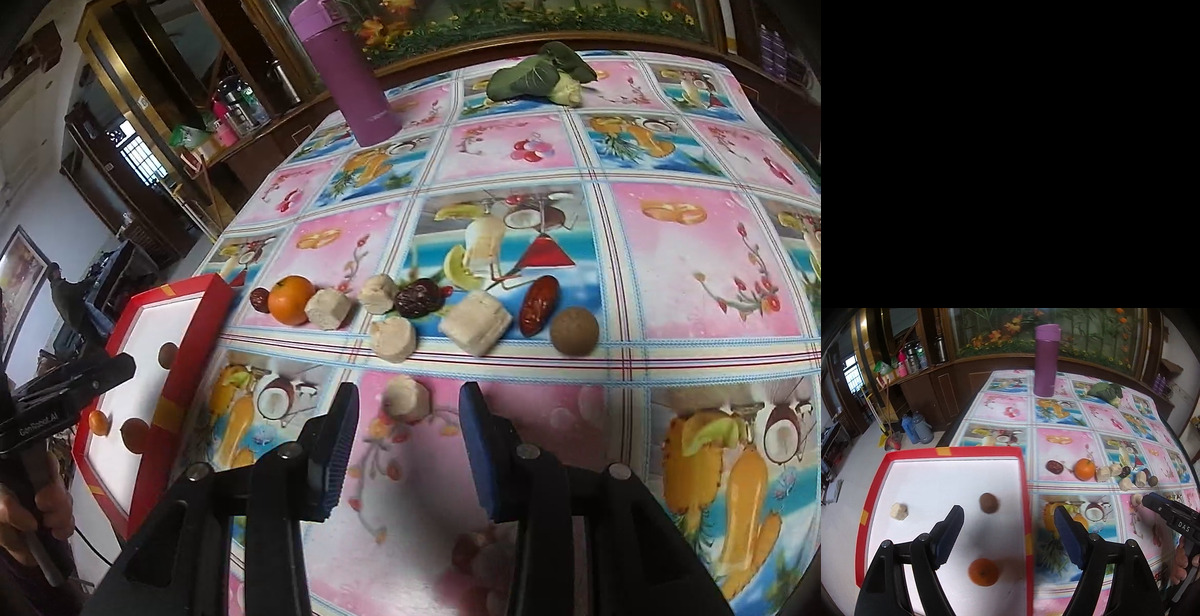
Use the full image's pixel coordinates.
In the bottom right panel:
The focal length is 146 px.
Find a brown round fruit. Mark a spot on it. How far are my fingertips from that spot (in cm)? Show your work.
Where the fingertips would meet: at (1008, 506), depth ≈ 13.1 cm
Brown round fruit: at (988, 502), depth ≈ 17.2 cm
Ahead = object depth - fingertip depth = 17.2 - 13.1 = 4.1 cm
Right of the fingertips ≈ -2.4 cm
Down from the fingertips ≈ 0.7 cm
Distance = √(ahead² + right² + down²) = √(4.1² + (-2.4)² + 0.7²) = 4.8 cm
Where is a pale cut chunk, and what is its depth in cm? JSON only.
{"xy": [899, 511], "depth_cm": 15.8}
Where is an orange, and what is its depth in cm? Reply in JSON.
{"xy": [983, 572], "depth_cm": 11.6}
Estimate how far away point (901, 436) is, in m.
1.540
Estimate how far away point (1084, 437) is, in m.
0.275
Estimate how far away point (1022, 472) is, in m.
0.201
